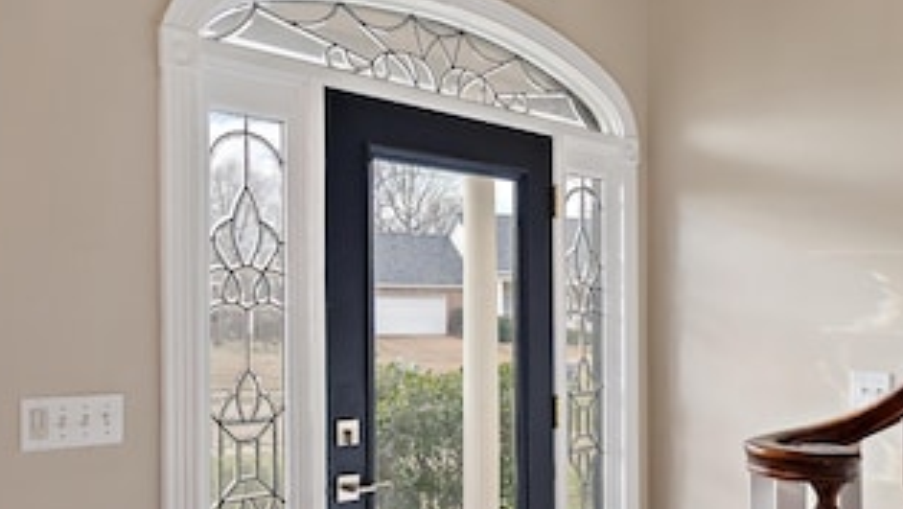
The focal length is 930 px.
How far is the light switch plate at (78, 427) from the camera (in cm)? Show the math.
Edge pixels: (18, 425), (125, 420)
True size ≈ 24.3 cm
Size in the image = √((125 - 18)² + (425 - 420)²) = 107 px
Depth = focal length · true size / size in the image = 930 · 24.3 / 107 = 211.2 cm
